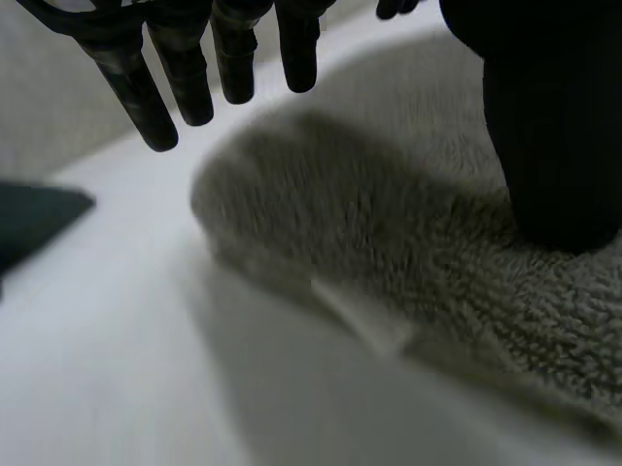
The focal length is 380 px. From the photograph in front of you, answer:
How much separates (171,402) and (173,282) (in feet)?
0.25

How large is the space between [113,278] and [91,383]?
0.270ft

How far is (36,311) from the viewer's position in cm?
23.9

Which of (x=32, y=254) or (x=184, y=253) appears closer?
(x=184, y=253)

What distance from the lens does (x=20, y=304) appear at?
0.828 feet

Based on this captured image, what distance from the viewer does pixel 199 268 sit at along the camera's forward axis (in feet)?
0.72

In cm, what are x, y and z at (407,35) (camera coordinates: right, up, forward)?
(11.9, 25.0, 47.0)

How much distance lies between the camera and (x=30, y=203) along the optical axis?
1.017ft

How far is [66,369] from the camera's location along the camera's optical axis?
0.19 metres

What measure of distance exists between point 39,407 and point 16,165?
0.50 m

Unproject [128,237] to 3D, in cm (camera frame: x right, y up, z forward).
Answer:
(-13.5, -0.1, 27.9)

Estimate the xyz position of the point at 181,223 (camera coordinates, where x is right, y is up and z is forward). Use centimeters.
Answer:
(-9.2, 0.9, 26.8)

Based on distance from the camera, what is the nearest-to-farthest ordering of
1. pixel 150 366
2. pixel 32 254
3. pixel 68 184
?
pixel 150 366 < pixel 32 254 < pixel 68 184

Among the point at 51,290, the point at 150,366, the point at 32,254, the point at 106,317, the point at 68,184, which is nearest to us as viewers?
the point at 150,366

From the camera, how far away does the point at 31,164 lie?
54.7 cm

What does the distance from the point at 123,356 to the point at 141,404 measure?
0.03 meters

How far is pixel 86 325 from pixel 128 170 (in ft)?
0.83

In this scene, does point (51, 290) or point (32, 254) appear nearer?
point (51, 290)

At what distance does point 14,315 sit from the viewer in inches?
9.64

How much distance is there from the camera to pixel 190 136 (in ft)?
1.44

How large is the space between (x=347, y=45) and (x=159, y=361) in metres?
0.52

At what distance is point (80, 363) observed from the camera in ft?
0.62

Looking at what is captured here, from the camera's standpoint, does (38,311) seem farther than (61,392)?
Yes
